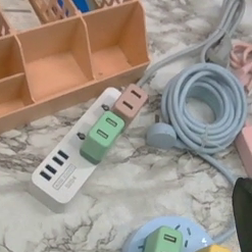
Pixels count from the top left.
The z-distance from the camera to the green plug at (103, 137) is 451 millimetres.
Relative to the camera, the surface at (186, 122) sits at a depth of 536 millimetres.
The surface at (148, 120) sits 567 millimetres from the camera.
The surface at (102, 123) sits 455 millimetres from the camera.
